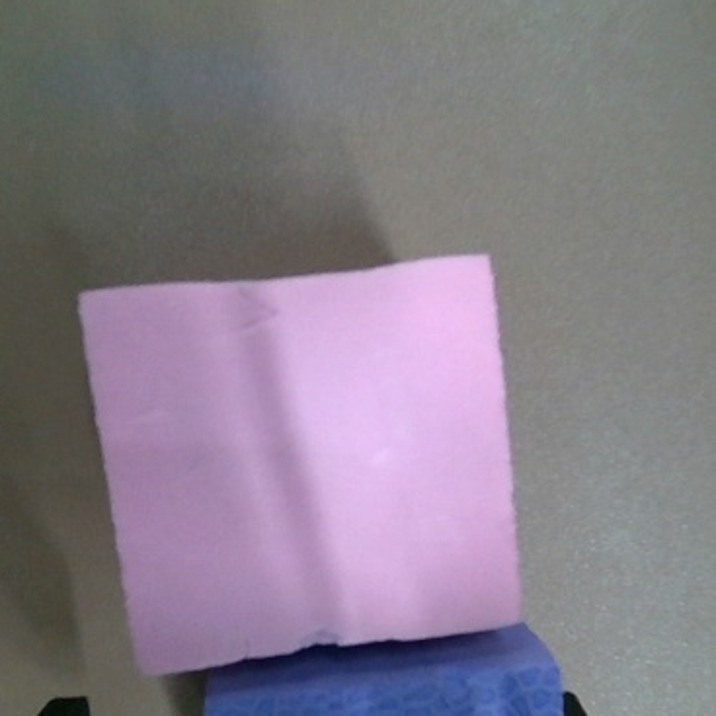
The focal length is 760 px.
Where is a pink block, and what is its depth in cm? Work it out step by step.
Position in the image: (307, 428)
Edges: (110, 484), (507, 434)
Apparent size = sqrt((507 - 110)^2 + (484 - 434)^2) = 400 px
True size: about 6.1 cm
Distance = focal length * true size / apparent size = 760 * 6.1 / 400 = 11.6 cm
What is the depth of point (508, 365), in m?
0.177
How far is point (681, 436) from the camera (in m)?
0.180
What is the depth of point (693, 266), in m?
0.174
